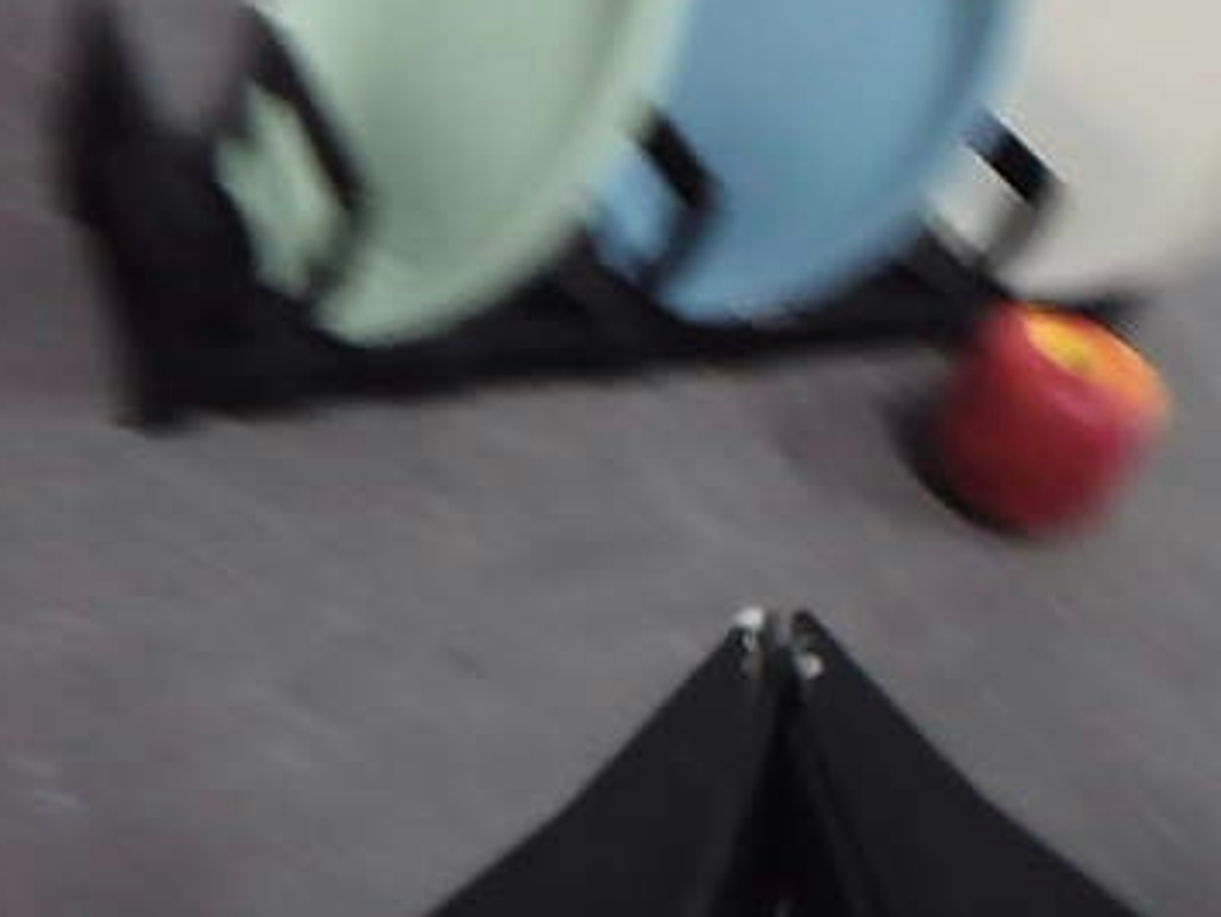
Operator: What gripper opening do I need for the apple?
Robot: 3 inches
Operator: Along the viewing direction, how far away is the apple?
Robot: 20 inches
